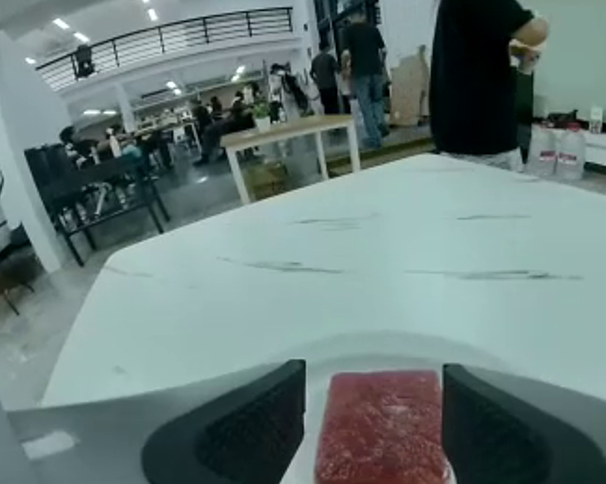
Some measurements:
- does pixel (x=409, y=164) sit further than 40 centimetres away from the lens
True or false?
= true
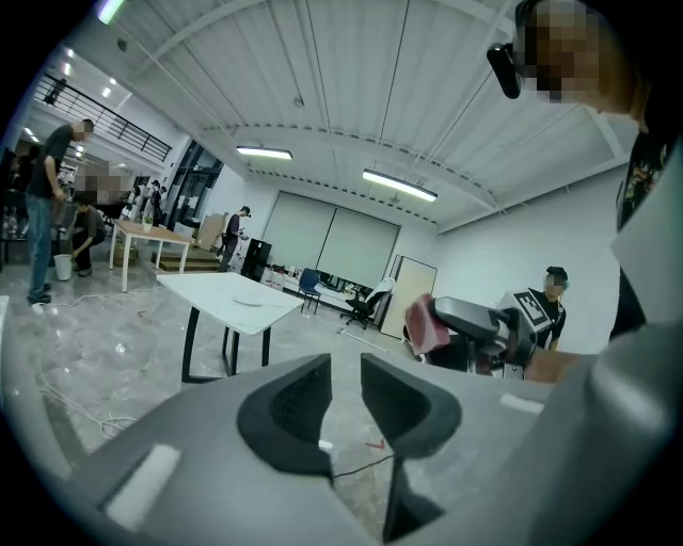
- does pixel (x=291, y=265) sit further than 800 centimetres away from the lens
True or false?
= false
